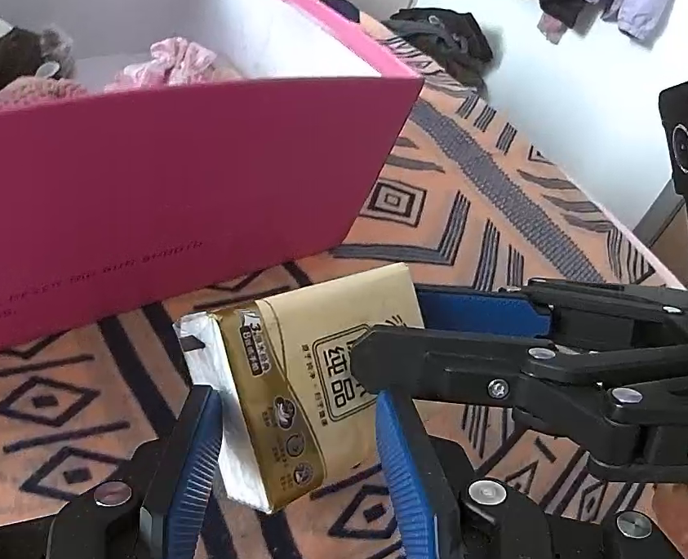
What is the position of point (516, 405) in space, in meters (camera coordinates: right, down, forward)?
(0.042, 0.030, 0.114)

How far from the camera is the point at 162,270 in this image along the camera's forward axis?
196 mm

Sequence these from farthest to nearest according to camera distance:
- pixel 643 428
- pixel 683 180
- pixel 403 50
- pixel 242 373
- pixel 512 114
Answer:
pixel 512 114 > pixel 403 50 > pixel 683 180 > pixel 242 373 > pixel 643 428

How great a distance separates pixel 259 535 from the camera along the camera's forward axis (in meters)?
0.160

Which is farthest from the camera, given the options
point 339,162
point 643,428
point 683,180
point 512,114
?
point 512,114

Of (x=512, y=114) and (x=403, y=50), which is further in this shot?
(x=512, y=114)

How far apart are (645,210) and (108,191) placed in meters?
1.536

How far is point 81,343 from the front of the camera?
0.183 m

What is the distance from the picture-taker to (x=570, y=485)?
0.714 ft

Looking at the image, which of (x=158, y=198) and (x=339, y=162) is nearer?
(x=158, y=198)

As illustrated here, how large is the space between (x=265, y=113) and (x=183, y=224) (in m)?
0.053

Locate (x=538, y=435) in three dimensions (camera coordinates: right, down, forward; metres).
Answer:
(0.100, 0.079, 0.235)

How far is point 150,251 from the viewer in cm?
18.3

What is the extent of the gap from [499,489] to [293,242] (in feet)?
0.591

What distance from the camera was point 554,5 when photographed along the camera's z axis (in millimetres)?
1252

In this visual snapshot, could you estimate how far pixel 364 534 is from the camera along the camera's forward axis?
0.568 feet

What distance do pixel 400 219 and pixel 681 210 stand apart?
4.397 ft

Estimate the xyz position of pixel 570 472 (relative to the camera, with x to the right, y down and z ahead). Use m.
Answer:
(0.115, 0.097, 0.223)

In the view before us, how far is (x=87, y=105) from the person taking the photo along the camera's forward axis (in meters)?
0.119

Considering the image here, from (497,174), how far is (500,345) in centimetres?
32.2

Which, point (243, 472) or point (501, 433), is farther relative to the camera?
point (501, 433)

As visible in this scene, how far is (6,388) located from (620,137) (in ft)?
5.153

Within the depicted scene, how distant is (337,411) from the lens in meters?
0.130
